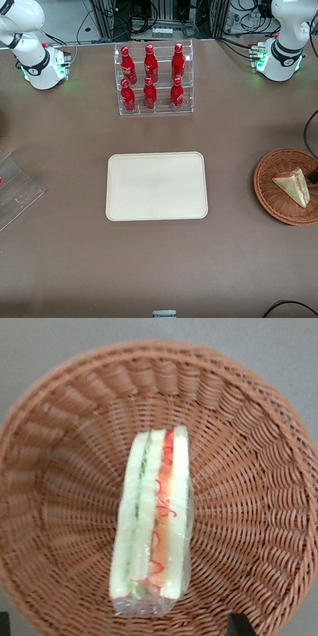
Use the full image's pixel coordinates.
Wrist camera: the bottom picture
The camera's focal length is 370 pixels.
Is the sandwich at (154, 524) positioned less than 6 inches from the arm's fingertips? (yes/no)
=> yes
